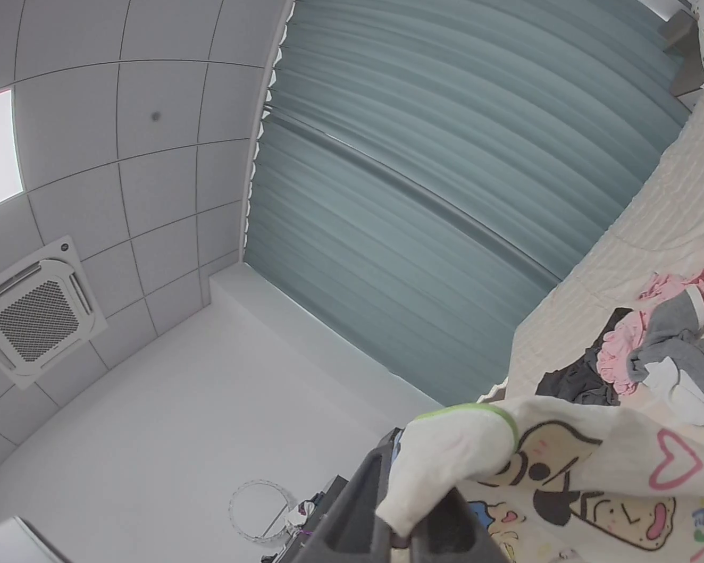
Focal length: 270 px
Seen from the camera, the spot at pixel 259,512 lies at a depth of 5.5 ft.
From the look of it, the spot at pixel 208,100 is 5.5 ft from the camera.
From the viewpoint of this photo, the spot at pixel 336,216 is 7.0 ft away.
Between the spot at pixel 239,168 and the spot at pixel 302,473, the lens is nearest to the spot at pixel 302,473.
Taking depth into account, the spot at pixel 476,359 and the spot at pixel 336,216 are 5.2 ft apart.
